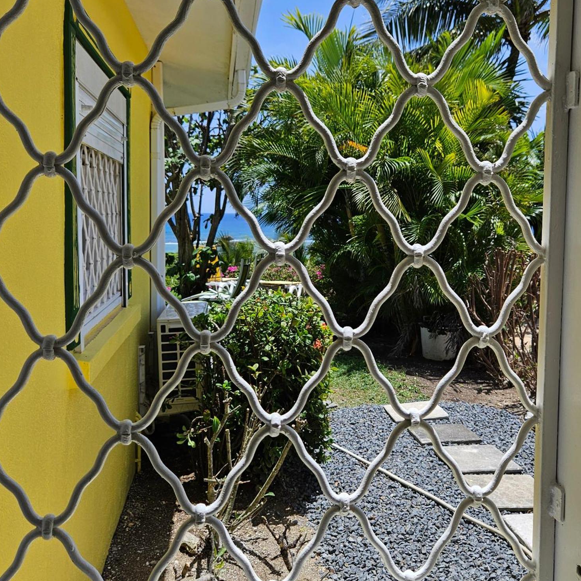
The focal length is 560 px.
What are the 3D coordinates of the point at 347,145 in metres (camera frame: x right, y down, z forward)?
(0.70, -1.77, 6.73)

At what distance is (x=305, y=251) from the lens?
7.66 metres

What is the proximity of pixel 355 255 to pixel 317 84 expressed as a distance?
7.43 feet

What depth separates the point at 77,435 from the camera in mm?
2079

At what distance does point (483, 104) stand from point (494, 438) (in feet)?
12.5

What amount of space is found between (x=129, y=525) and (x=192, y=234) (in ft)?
23.2

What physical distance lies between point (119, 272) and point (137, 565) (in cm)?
138

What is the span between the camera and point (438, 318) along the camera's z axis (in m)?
6.48

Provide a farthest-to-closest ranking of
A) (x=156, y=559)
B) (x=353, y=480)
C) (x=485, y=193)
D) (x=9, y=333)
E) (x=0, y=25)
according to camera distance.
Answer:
(x=485, y=193) > (x=353, y=480) > (x=156, y=559) > (x=9, y=333) > (x=0, y=25)

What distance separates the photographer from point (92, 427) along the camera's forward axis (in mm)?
2381

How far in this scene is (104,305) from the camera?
2639 millimetres

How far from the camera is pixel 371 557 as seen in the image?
2.79 meters

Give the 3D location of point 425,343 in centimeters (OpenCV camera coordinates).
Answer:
(157, 60, 647)

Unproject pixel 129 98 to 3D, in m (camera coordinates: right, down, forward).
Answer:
(-0.91, -1.09, 3.16)

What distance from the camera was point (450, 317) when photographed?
6.43 metres

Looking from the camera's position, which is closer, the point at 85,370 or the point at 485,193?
the point at 85,370

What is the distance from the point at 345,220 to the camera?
7295 millimetres

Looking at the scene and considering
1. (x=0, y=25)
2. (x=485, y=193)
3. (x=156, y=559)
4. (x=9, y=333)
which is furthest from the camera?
(x=485, y=193)

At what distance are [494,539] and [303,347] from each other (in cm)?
143

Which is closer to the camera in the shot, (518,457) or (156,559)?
(156,559)

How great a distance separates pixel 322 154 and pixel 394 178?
3.81 feet

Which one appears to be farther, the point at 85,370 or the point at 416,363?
the point at 416,363

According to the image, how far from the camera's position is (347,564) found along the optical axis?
8.95 feet
